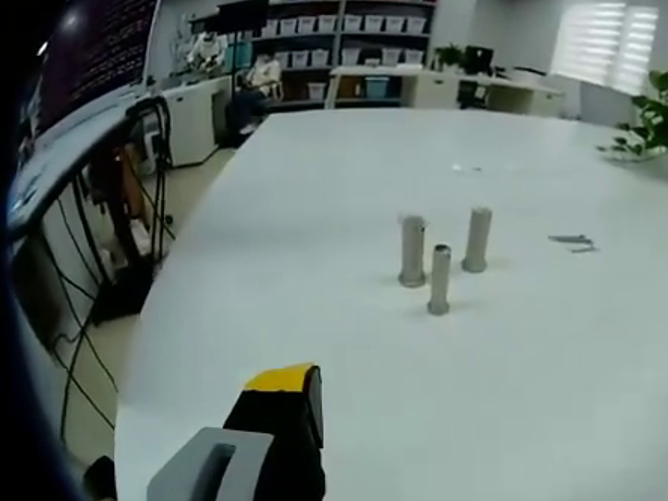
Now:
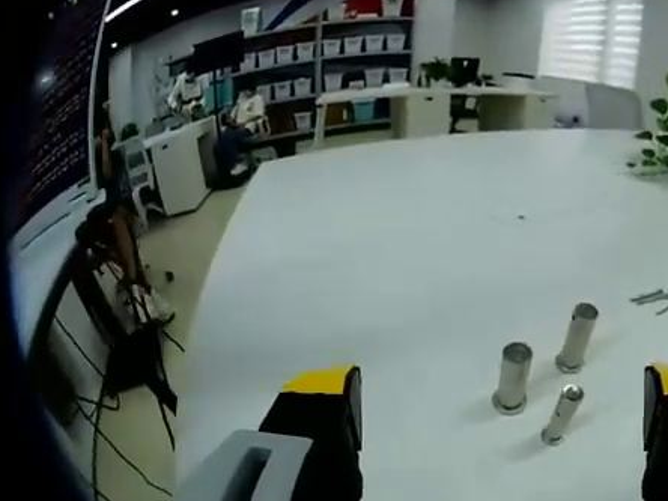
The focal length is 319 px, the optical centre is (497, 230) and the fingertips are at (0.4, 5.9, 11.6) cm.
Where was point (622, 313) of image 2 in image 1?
[538, 245]
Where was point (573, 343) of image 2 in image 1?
[475, 243]
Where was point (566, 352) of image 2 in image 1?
[470, 254]
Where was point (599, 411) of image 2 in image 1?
[481, 303]
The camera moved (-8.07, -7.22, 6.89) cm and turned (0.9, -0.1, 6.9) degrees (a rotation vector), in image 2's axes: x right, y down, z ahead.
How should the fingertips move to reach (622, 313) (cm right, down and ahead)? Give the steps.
Same point in image 1: (538, 245)
Lens distortion: too large to triangulate
Estimated depth ~ 32.1 cm
Right of the camera ~ 13.6 cm
Down from the camera ~ 9.1 cm
Offset = (right, down, depth) - fingertips = (13.6, 9.1, 32.1) - (0.4, 5.9, 11.6) = (13.2, 3.2, 20.5) cm
Would closing now pinch that exact spot? no
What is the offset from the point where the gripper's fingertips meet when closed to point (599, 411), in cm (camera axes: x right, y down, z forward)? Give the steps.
Same point in image 1: (481, 303)
Lens distortion: too large to triangulate
Estimated depth ~ 21.7 cm
Right of the camera ~ 8.2 cm
Down from the camera ~ 14.5 cm
Offset = (right, down, depth) - fingertips = (8.2, 14.5, 21.7) - (0.4, 5.9, 11.6) = (7.8, 8.6, 10.1) cm
Would closing now pinch that exact spot? no
